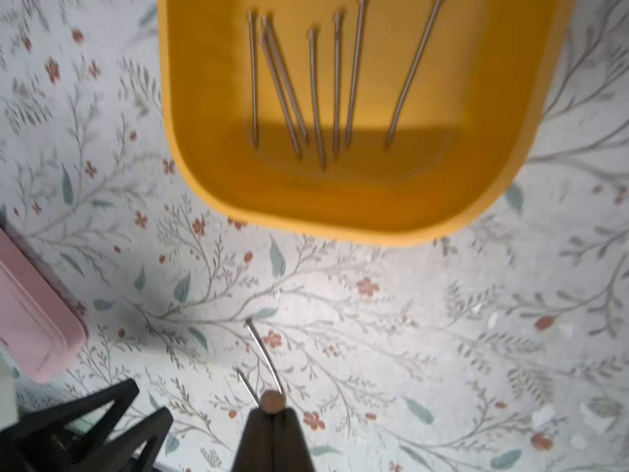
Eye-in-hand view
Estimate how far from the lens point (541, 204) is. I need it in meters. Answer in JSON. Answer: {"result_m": 0.192}
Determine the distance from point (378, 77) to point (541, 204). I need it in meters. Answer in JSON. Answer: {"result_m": 0.111}
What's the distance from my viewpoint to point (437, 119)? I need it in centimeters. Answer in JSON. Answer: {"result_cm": 19.0}
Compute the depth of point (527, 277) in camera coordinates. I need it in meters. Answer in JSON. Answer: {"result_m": 0.202}
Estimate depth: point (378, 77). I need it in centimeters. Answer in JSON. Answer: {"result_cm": 19.1}
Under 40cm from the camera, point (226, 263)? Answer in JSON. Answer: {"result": true}
